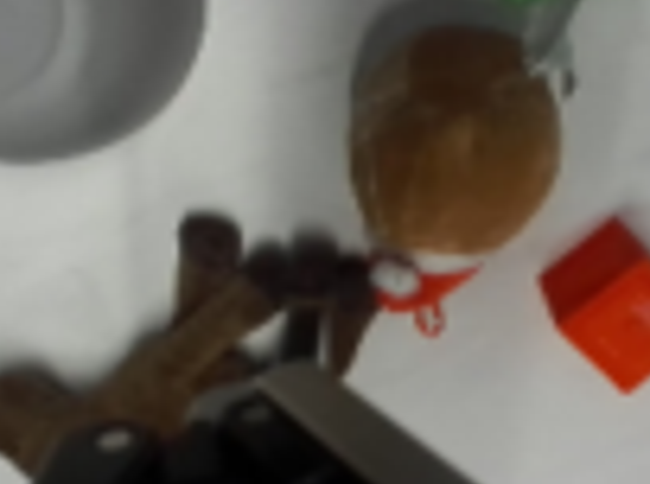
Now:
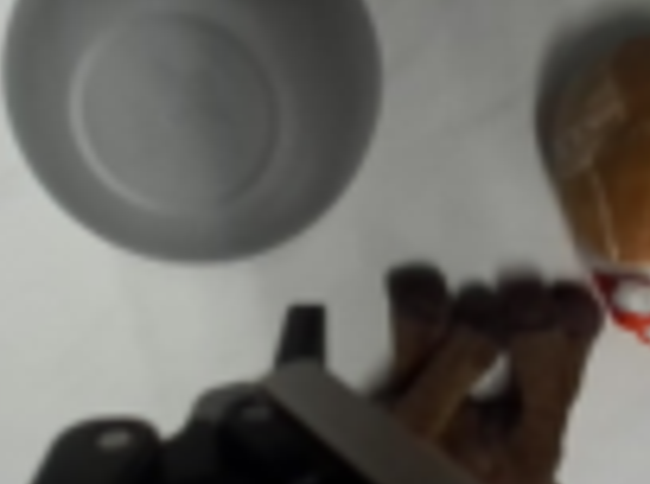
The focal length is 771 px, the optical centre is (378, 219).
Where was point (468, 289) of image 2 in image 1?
[263, 246]
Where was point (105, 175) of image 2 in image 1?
out of view
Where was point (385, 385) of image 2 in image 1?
[168, 324]
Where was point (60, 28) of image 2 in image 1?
out of view
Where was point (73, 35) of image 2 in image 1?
out of view
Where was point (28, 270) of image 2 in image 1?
out of view
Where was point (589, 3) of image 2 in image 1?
out of view
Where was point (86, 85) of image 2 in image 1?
out of view
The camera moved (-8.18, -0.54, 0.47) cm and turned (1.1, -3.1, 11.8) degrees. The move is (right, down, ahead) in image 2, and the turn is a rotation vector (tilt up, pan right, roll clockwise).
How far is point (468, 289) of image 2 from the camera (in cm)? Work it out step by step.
In image 1: (263, 246)
Lens distortion: small
Corrected for the turn = (263, 246) rotated by (-1.1, 3.1, -11.8) degrees = (314, 279)
Shift in x = 314 - 468 = -154 px
Pixels from centre = 314 - 378 = -64 px
Depth = (focal length * move right - pixels from centre * move ahead) / shift = (771 * (-8.18) - (-64) * 0.47) / (-154) = (-6306.78 - (-30.08)) / (-154) = -6276.7 / (-154) = 40.8 cm
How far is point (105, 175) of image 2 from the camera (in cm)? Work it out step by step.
In image 1: out of view, so can't triangulate
Depth by eye ~ 31.5 cm
